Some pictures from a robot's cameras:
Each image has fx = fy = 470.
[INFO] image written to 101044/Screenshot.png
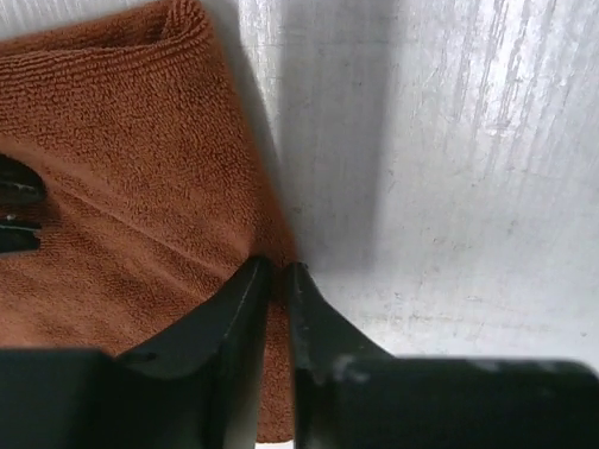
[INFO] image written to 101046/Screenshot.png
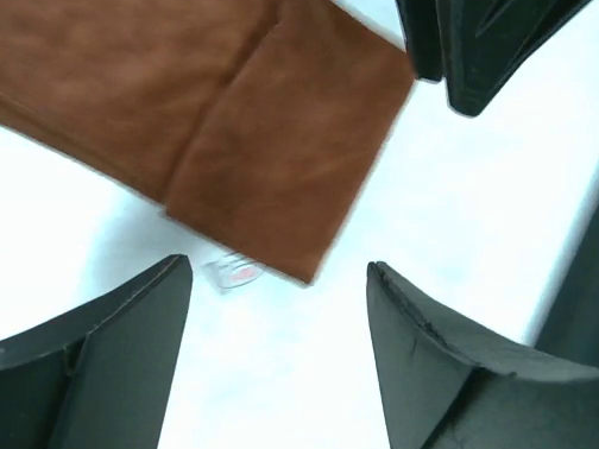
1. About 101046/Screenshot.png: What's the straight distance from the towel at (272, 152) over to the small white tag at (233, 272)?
7.4 centimeters
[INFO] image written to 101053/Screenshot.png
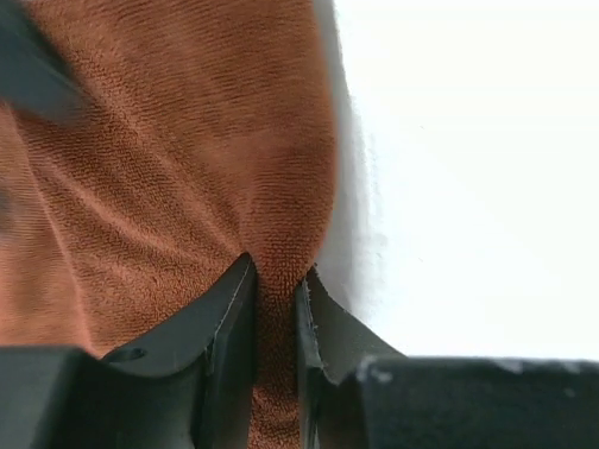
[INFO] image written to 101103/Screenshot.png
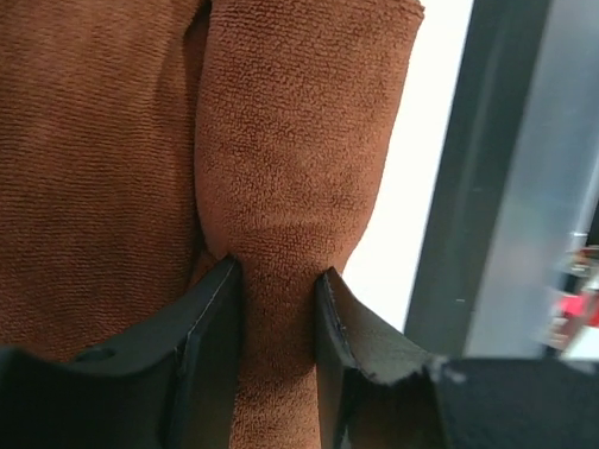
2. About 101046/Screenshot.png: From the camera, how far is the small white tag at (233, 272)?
27.3 centimeters
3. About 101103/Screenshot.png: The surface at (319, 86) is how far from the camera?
12.0 centimeters
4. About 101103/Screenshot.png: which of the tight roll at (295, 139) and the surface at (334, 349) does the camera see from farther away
the tight roll at (295, 139)
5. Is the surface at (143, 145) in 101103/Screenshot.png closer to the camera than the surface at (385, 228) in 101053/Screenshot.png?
yes
